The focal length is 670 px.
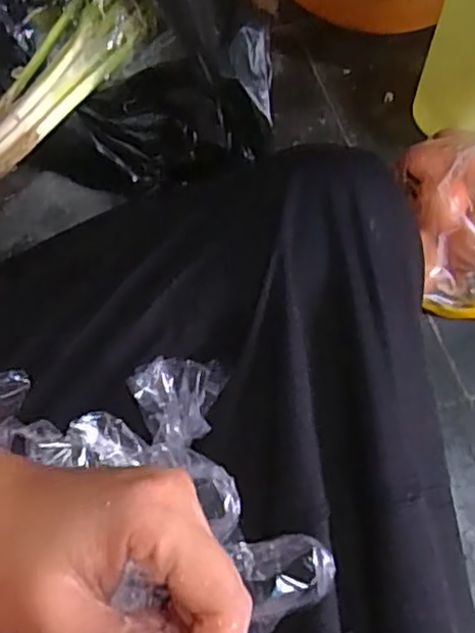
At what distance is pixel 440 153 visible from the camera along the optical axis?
1.670 ft

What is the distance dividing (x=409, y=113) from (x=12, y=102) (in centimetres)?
34.5

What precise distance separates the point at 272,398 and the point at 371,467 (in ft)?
0.188

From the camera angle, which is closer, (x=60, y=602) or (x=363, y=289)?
(x=60, y=602)

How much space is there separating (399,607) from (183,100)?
37.3 cm

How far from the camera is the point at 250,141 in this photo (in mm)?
520

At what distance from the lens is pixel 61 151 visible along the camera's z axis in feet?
1.860

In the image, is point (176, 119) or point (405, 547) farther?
point (176, 119)

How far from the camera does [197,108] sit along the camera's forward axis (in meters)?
0.509

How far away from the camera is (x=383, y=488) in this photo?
0.324m

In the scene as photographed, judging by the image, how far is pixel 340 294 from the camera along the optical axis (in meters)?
0.342

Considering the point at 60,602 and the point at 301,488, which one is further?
the point at 301,488

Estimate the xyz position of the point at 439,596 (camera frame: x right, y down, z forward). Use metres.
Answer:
(0.094, 0.128, 0.317)

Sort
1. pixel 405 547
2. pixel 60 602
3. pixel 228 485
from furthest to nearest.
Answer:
pixel 405 547 > pixel 228 485 > pixel 60 602

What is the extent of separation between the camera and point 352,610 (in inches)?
12.78

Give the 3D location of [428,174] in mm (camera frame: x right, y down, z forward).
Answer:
(149, -110, 507)

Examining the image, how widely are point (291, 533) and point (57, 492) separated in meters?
0.122

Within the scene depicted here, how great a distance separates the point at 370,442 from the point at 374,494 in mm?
24

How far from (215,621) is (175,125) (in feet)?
1.288

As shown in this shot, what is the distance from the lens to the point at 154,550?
22.1cm

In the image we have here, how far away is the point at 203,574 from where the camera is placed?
21.9cm

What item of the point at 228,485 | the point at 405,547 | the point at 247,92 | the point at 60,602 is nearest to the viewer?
the point at 60,602

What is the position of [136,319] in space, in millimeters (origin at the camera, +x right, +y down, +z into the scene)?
(-52, 1, 352)
